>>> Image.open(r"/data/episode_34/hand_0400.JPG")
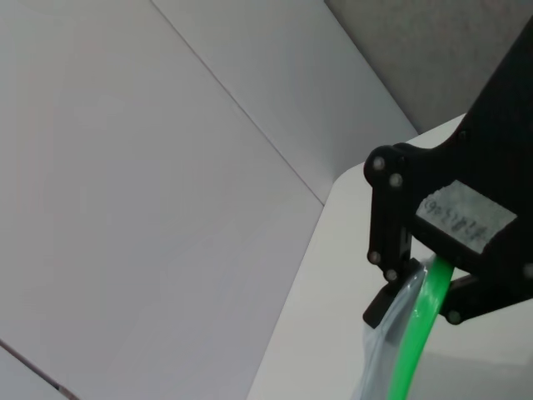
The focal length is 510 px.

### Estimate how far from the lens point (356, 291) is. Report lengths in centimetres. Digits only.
52.8

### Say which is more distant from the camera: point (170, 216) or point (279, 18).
point (279, 18)

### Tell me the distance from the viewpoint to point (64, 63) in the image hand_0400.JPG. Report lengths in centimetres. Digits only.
48.3

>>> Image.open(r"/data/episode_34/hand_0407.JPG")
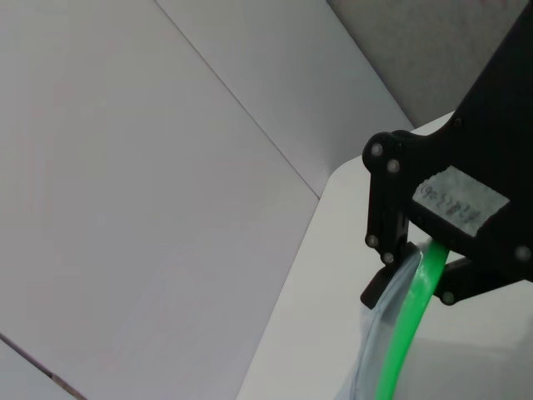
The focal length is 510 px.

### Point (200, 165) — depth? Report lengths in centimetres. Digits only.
57.7

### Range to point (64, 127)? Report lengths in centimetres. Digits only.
46.4

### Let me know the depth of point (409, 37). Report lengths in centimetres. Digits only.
103.3

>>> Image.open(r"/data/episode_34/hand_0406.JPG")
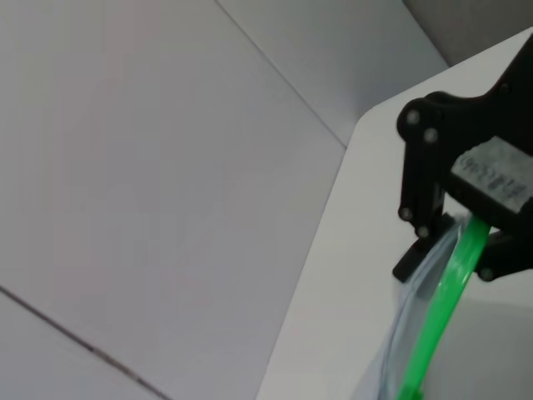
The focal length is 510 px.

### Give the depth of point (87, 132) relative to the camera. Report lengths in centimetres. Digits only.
44.5

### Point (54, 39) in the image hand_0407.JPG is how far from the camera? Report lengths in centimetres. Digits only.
47.9

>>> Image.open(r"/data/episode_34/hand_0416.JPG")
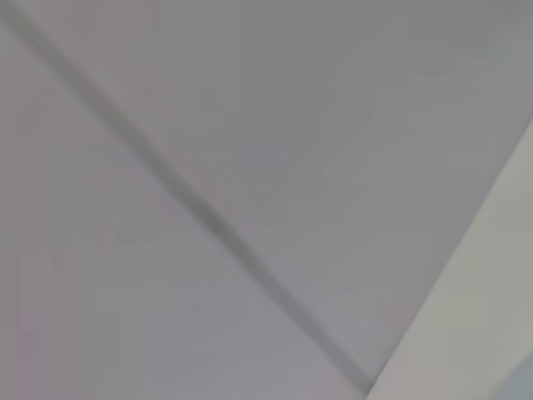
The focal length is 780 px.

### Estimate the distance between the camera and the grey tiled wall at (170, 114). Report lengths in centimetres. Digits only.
42.9

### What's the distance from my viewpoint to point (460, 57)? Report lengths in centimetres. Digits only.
59.1

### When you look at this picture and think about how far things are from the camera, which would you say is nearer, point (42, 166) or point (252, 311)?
point (42, 166)

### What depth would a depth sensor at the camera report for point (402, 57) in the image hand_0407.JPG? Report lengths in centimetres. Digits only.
105.5

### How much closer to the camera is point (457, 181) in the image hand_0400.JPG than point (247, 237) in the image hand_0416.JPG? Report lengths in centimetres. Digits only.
20.5

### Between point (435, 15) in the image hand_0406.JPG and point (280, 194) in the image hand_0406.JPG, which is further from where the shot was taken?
point (435, 15) in the image hand_0406.JPG

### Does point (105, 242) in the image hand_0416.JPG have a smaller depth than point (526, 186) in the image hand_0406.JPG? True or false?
false

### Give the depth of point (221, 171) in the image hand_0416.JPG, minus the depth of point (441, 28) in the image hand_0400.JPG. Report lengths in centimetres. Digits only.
-58.4

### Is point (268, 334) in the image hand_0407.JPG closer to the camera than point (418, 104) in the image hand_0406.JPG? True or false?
false

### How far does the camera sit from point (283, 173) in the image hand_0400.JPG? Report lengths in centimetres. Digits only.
69.0

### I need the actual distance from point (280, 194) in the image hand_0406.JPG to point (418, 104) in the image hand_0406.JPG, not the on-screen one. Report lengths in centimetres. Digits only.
35.8

